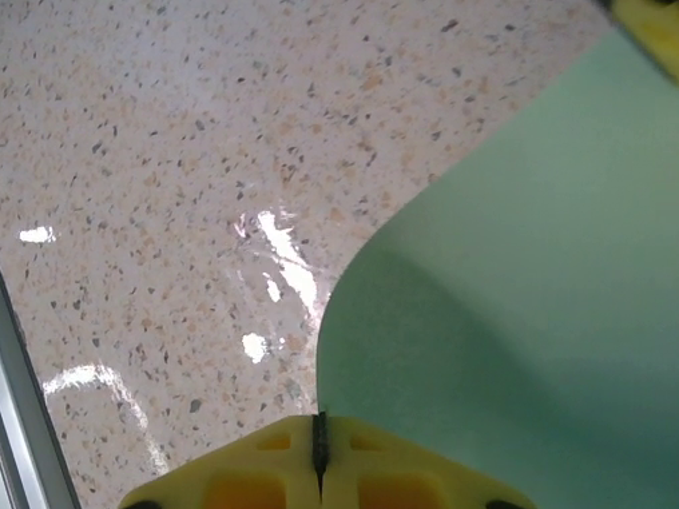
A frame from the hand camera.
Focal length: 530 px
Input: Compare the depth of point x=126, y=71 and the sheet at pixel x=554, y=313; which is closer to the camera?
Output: The sheet at pixel x=554, y=313.
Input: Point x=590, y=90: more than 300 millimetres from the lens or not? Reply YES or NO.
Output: NO.
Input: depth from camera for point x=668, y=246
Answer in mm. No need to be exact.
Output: 119 millimetres.
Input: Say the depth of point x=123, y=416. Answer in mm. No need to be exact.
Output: 173 millimetres.
